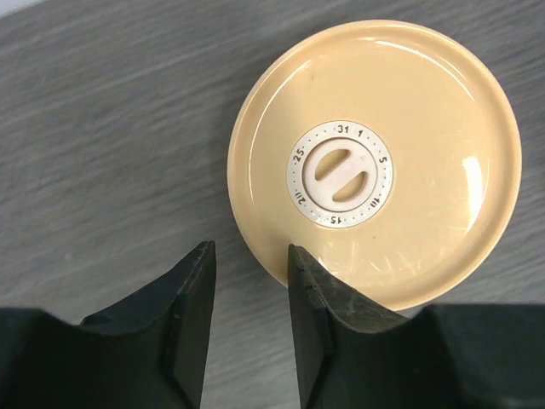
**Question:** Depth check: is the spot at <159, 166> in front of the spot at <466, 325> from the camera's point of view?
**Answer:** No

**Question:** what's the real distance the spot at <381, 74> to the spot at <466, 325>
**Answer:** Roughly 13.2 cm.

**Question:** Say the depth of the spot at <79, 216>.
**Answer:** 16.0 cm, roughly.

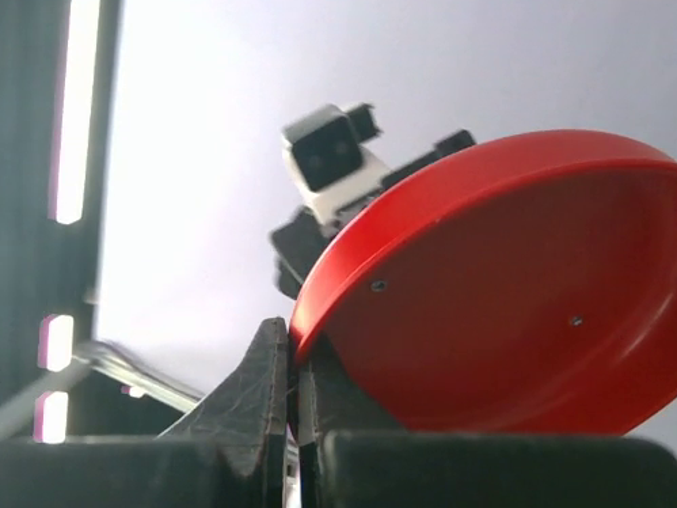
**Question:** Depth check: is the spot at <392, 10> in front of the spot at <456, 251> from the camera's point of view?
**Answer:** No

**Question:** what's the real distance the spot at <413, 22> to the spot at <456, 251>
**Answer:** Roughly 60.1 cm.

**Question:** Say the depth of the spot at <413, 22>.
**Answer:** 68.2 cm, roughly.

